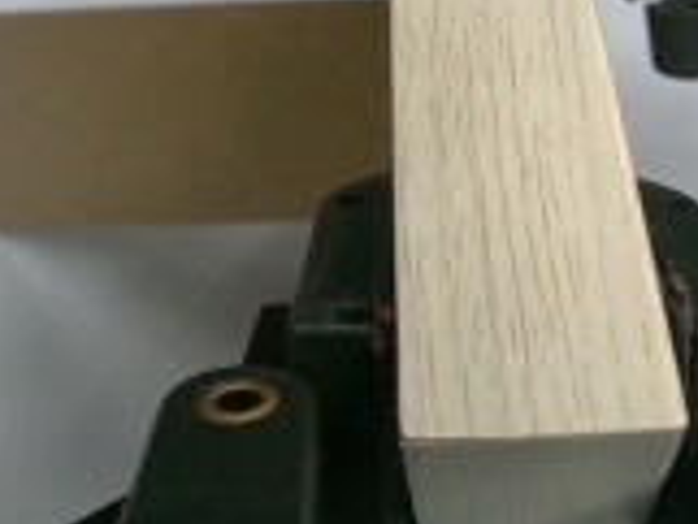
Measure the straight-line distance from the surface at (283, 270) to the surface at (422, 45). 8.1 inches
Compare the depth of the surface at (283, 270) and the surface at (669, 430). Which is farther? the surface at (283, 270)
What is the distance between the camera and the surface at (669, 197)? 3.9 inches
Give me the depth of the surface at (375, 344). 3.2 inches
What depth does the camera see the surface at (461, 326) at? 2.9 inches
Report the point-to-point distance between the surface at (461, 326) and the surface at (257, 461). 0.7 inches
